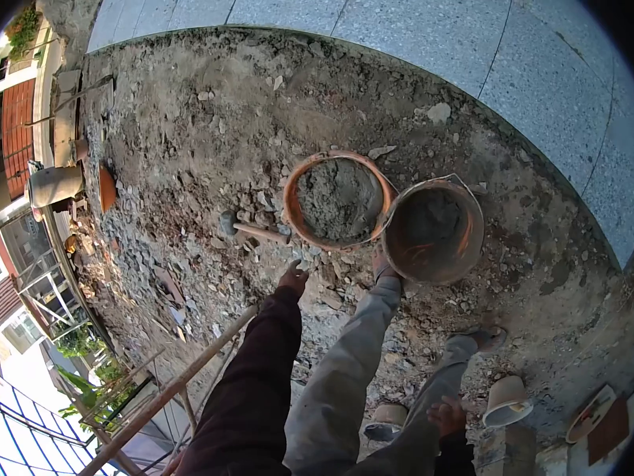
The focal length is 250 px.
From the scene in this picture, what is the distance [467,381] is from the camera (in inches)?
30.68

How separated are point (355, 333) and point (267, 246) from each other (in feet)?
1.663

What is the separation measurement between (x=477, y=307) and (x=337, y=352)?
515mm

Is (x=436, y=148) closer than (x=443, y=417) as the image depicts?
No

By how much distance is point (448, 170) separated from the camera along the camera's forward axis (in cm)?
56.5

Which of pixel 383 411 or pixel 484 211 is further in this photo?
pixel 383 411

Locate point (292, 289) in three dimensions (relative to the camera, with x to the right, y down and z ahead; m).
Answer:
(-0.051, 0.110, 0.512)

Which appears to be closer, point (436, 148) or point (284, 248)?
point (436, 148)

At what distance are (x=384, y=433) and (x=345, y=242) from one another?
1.094m

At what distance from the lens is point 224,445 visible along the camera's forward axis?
5.32 inches

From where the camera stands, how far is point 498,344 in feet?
2.083

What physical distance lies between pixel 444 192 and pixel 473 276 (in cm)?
28.1

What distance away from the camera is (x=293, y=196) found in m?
0.620

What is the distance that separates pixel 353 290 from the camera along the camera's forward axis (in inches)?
31.88

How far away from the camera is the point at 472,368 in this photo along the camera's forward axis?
2.420 feet

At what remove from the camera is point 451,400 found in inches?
15.25

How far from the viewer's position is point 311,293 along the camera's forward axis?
2.976 ft

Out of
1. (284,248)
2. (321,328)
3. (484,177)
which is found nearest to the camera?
(484,177)

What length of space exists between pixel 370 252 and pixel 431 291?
9.37 inches

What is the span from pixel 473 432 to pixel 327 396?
1316 millimetres

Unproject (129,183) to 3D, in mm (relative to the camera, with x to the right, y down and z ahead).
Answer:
(-1223, -393, 1233)

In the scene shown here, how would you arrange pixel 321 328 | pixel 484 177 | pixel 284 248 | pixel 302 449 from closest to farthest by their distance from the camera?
1. pixel 302 449
2. pixel 484 177
3. pixel 284 248
4. pixel 321 328

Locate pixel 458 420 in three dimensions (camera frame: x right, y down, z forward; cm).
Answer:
(29.6, 35.5, 32.4)
